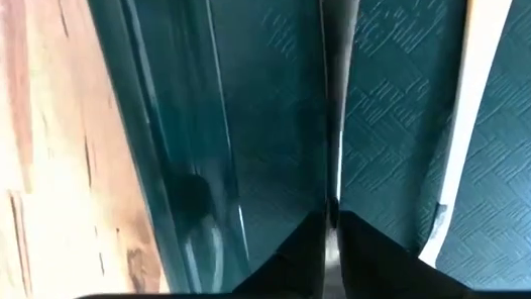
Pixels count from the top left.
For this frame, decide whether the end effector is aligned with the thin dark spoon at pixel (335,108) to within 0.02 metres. no
